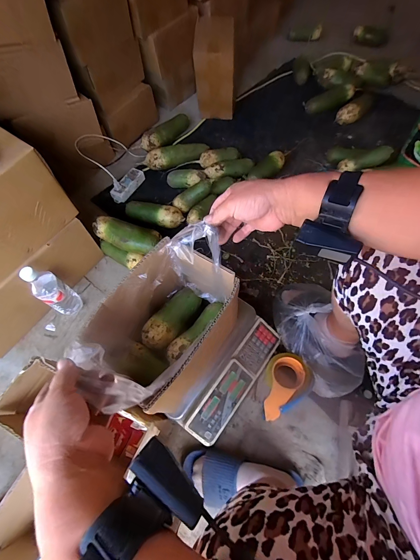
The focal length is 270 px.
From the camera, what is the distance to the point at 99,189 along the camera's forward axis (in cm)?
96.9

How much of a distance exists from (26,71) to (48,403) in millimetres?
868

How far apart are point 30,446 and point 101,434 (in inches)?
2.42

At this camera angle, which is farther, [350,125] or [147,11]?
[350,125]

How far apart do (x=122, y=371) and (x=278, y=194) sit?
16.15 inches

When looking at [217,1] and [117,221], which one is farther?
[217,1]

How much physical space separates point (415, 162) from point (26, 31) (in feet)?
3.792

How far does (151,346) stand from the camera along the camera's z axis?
522mm

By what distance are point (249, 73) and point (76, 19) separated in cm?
66.6

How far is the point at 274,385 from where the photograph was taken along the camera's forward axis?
2.113 feet

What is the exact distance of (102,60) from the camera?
32.99 inches

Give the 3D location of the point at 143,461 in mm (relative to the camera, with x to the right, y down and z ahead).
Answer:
(-56, 152, 224)

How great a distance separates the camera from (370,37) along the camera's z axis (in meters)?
1.050

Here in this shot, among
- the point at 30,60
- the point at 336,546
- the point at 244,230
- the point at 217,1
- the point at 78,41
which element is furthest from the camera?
the point at 217,1

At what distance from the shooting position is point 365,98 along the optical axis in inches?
38.84

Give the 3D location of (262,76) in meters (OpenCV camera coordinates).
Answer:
(0.225, -0.867, 1.141)

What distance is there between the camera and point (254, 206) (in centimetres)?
34.0

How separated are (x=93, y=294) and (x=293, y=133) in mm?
914

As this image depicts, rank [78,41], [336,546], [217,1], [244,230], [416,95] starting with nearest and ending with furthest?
[336,546]
[244,230]
[78,41]
[217,1]
[416,95]

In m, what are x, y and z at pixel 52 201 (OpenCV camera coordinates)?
(-0.364, -0.181, 0.617)

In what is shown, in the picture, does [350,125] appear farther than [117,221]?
Yes

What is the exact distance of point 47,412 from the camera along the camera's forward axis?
239 millimetres

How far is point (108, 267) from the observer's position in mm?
858
